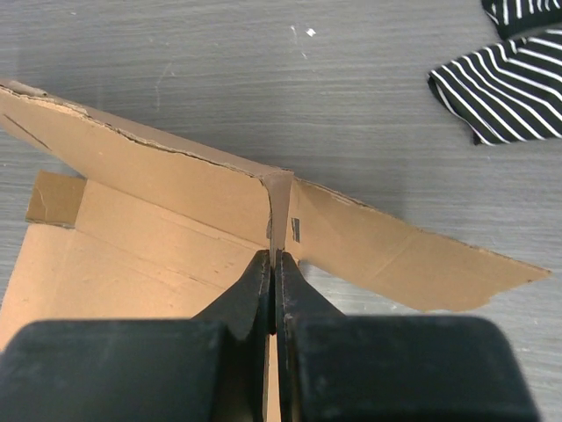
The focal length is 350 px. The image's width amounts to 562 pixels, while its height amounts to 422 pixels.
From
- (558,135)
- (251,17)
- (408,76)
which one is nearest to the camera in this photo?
(558,135)

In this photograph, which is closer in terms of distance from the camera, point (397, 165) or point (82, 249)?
point (397, 165)

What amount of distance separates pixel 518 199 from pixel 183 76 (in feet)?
1.16

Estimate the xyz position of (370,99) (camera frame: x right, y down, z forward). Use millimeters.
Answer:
(91, -111, 333)

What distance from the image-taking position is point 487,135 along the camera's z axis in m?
0.29

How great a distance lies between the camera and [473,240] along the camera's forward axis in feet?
1.02

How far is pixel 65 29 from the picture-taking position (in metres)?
0.40

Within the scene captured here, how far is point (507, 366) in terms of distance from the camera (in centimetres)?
3.2

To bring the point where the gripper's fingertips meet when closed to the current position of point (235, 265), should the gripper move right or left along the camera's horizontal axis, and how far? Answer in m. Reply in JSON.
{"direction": "left", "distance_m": 0.038}

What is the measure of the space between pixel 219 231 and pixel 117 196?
0.408 ft

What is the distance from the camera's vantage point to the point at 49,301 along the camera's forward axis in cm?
39.1

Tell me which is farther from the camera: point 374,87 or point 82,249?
point 82,249

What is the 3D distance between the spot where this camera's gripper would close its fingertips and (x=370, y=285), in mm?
193

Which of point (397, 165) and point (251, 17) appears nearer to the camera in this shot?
point (397, 165)

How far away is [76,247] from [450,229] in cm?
39.1

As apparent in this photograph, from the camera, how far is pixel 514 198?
30.6 centimetres

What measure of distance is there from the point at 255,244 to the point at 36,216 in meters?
0.22

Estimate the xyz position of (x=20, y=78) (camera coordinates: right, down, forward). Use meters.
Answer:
(-0.311, -0.166, 0.415)

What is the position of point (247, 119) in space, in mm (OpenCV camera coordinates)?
(-30, -99, 356)

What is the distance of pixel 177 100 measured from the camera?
372 millimetres

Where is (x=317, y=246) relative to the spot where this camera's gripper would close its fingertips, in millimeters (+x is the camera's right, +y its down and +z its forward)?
(37, 9, 142)

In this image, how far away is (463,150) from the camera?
0.32m

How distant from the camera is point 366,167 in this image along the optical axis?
332 mm

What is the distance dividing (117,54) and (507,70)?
0.40 m

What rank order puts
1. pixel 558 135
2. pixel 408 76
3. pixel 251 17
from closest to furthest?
pixel 558 135 < pixel 408 76 < pixel 251 17

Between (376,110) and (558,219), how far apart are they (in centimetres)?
18.7

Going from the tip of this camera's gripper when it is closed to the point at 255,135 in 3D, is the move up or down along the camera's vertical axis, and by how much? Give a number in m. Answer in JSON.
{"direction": "up", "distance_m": 0.099}
